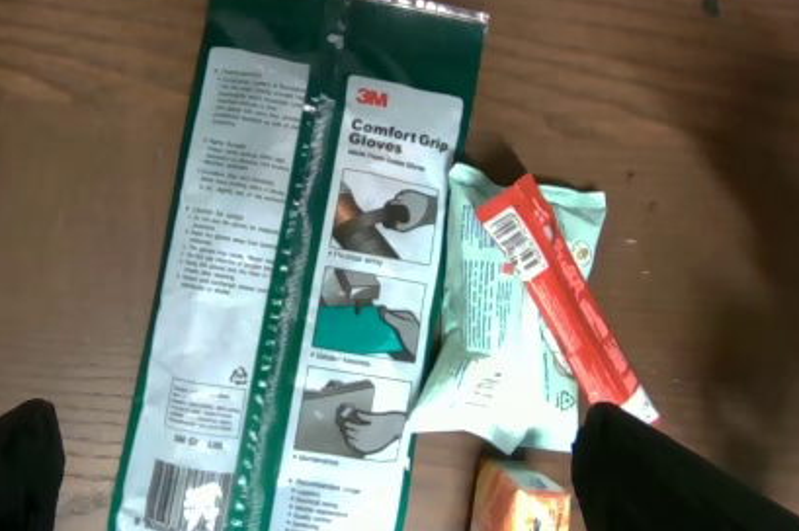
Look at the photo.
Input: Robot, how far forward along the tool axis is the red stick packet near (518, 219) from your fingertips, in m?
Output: 0.185m
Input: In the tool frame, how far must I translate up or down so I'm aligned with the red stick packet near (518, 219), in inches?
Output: 2.2in down
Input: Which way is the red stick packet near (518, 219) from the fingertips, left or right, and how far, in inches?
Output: 3.6in to the right
